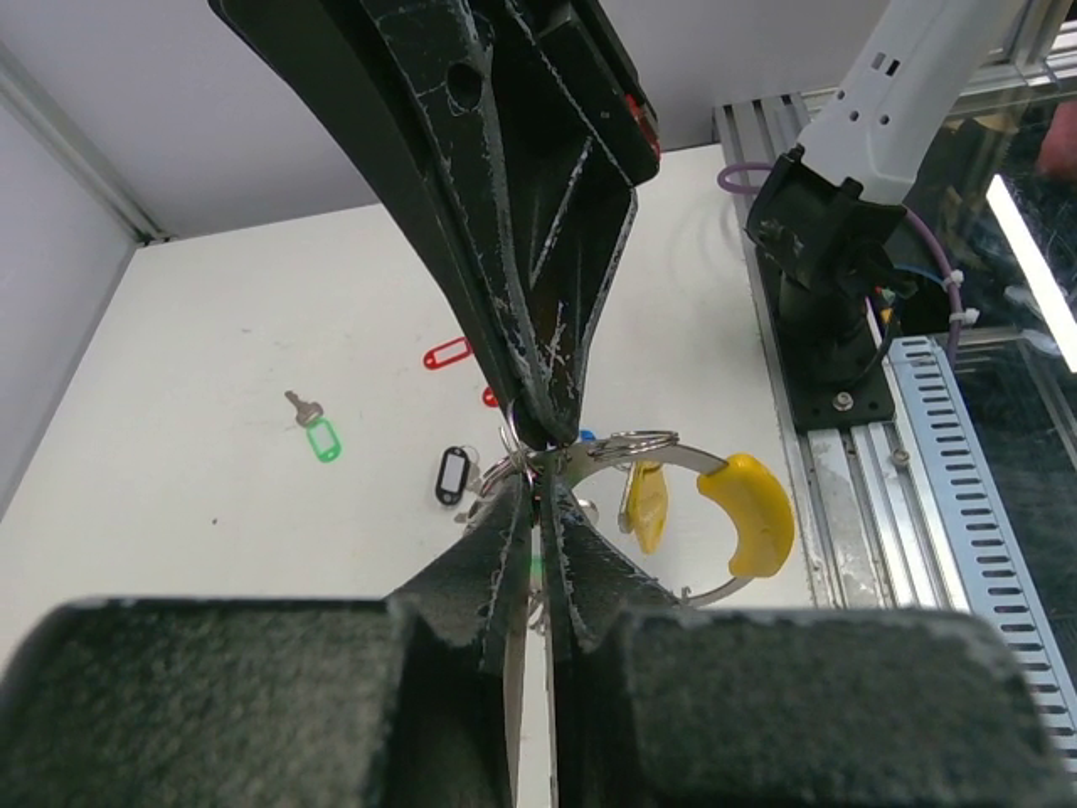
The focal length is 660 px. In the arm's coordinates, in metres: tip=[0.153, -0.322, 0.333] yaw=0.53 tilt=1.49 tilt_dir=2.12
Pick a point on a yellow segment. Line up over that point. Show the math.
Yellow segment: at (746, 489)
Spot straight below the gripper: (662, 727)
Gap right in the picture ≈ 0.048 m
Gap up in the picture ≈ 0.014 m
Picture right, in the arm's axes = (cos(yaw), sin(yaw)) = (cos(0.53), sin(0.53)) = (0.863, 0.506)
Picture up, in the arm's axes = (-sin(yaw), cos(yaw)) = (-0.506, 0.863)
Move = gap right × picture right + gap up × picture up = 0.048 × (0.863, 0.506) + 0.014 × (-0.506, 0.863) = (0.034, 0.036) m
Target = tip + move = (0.153, -0.322) + (0.034, 0.036) = (0.187, -0.286) m
Length of the move = √(0.034² + 0.036²) = 0.050 m
Already lined up (within 0.02 m)? 0.050 ≥ 0.02, so no
